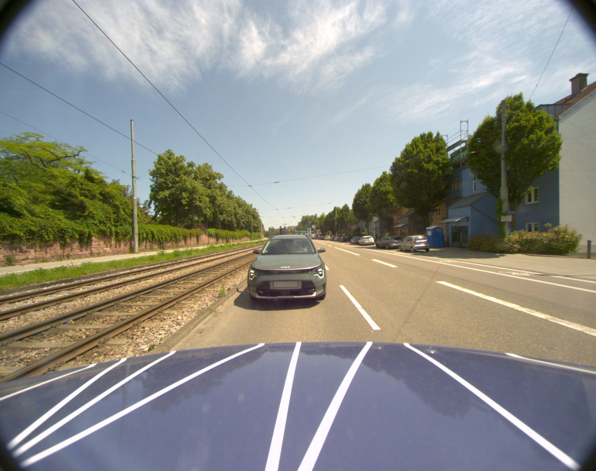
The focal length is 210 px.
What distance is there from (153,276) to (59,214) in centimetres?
993

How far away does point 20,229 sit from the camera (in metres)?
10.7

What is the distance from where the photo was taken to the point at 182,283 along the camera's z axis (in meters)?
8.02

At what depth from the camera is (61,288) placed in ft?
24.2

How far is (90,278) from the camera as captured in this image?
333 inches

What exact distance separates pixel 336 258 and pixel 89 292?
40.0ft

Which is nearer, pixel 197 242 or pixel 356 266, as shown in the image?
pixel 356 266

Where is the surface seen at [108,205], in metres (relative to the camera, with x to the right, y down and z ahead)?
(-14.82, -2.53, 16.29)

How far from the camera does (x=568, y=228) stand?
1449 centimetres

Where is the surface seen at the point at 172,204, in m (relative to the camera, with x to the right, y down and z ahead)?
(-19.99, -5.22, 33.11)

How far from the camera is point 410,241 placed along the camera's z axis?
1907 centimetres

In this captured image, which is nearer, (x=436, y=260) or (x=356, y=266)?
(x=356, y=266)

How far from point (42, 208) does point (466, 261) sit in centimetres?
2575

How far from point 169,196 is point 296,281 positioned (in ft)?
115

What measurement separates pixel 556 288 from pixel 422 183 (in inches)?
754

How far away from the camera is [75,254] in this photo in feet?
44.8

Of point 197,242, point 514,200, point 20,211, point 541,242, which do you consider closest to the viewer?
point 20,211

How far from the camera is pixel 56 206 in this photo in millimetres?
13562

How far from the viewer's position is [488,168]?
15774 millimetres

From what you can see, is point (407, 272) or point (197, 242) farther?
point (197, 242)

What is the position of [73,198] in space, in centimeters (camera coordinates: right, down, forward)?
(-1488, -260, 1379)

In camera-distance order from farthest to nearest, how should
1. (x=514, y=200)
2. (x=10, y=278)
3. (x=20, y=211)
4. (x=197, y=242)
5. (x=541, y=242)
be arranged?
1. (x=197, y=242)
2. (x=514, y=200)
3. (x=541, y=242)
4. (x=20, y=211)
5. (x=10, y=278)

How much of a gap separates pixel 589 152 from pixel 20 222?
35.0 metres
